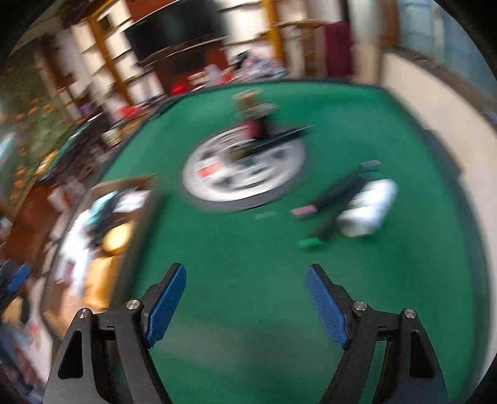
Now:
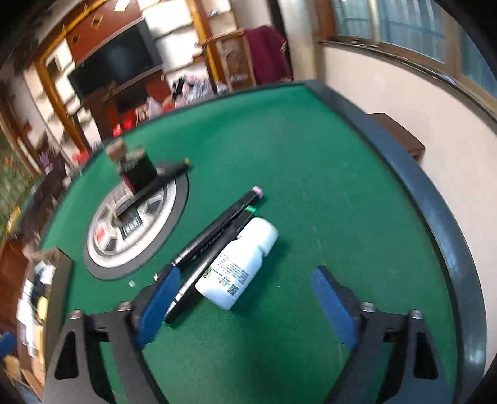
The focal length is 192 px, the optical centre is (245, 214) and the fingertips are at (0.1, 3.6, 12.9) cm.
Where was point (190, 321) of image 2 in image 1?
[329, 248]
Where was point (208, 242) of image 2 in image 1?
[345, 191]
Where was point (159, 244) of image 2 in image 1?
[295, 185]
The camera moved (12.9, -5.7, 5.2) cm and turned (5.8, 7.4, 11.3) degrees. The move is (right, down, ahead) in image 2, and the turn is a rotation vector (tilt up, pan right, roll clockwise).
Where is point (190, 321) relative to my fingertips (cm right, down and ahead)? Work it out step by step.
Same point in image 1: (329, 248)
Lens distortion: too large to triangulate
Depth ≈ 15.2 cm
Right of the camera ≈ -5.1 cm
Down from the camera ≈ 9.9 cm
From the fingertips = (right, down, depth) - fingertips = (-5.1, 9.9, 15.2) - (0.1, 3.6, 12.9) = (-5.2, 6.3, 2.3) cm
Between the fingers? no
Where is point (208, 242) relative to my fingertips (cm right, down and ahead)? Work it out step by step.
Same point in image 1: (345, 191)
Lens distortion: too large to triangulate
Depth ≈ 18.9 cm
Right of the camera ≈ -3.7 cm
Down from the camera ≈ 2.9 cm
From the fingertips = (right, down, depth) - fingertips = (-3.7, 2.9, 18.9) - (0.1, 3.6, 12.9) = (-3.8, -0.7, 6.0) cm
Between the fingers? no
